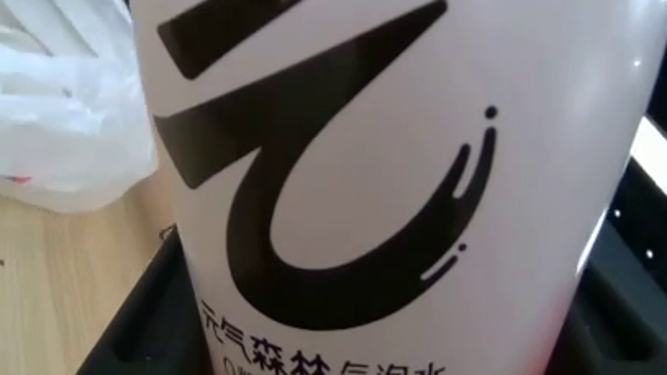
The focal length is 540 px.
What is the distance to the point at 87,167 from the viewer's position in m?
0.32

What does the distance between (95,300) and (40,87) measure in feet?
0.44

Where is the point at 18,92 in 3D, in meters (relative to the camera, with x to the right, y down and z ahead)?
(-0.144, -0.043, 0.244)

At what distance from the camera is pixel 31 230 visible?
296mm

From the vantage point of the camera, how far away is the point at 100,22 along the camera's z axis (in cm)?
37.2

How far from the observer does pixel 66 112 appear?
27.6 cm

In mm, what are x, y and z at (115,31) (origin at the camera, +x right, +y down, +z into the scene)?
(-153, -109, 380)

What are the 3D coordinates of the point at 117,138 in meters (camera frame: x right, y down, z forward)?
(-0.133, -0.030, 0.328)

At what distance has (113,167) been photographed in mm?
343

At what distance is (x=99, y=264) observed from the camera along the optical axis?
0.35 m

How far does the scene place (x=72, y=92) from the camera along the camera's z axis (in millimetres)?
282

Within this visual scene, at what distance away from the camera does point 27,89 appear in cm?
24.7

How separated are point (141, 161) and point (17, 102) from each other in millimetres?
122

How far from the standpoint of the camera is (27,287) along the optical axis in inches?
10.39
